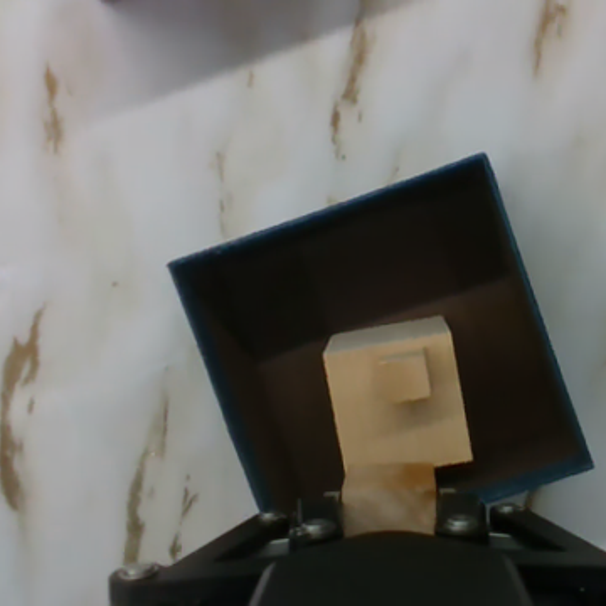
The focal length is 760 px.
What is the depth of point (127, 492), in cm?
41.1
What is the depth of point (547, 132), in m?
0.389
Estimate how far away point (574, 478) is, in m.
0.408
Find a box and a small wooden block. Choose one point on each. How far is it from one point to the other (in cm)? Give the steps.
Box: pixel (403, 255), depth: about 39.4 cm
Small wooden block: pixel (403, 381), depth: about 32.0 cm
Offset across the image: about 5.7 cm
Depth offset = 39.4 - 32.0 = 7.4 cm
Distance = sqrt(offset across the image^2 + depth offset^2) = sqrt(5.7^2 + 7.4^2) = 9.3 cm
